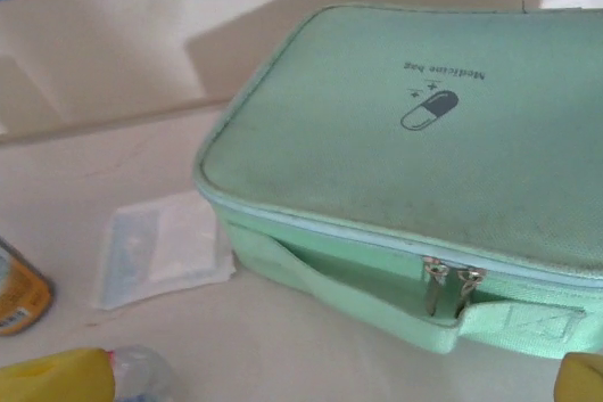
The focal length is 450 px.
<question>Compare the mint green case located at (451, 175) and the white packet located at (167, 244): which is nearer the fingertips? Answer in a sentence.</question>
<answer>It would be the mint green case.</answer>
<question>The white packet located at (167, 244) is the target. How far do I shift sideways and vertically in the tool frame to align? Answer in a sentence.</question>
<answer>Shift 12.7 cm left and 10.2 cm down.</answer>
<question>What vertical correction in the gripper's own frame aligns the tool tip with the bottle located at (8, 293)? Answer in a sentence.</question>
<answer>Shift 10.7 cm down.</answer>
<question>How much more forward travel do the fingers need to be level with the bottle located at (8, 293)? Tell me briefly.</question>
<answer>About 16.8 cm along the axis.</answer>
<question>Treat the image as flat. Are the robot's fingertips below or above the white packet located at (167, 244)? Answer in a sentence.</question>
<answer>In the image, the robot's fingertips are below the white packet located at (167, 244).</answer>
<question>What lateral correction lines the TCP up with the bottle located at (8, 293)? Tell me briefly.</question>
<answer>Maybe 21.6 cm left.</answer>
